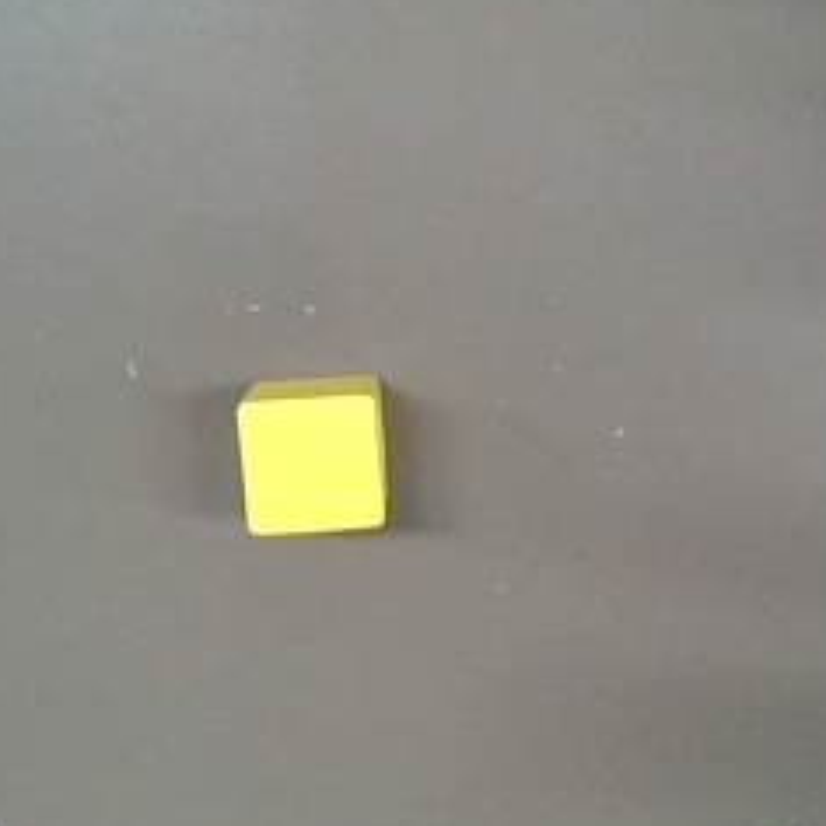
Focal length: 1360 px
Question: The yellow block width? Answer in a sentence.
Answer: From the image, the width of the yellow block is estimated at 5.0 cm.

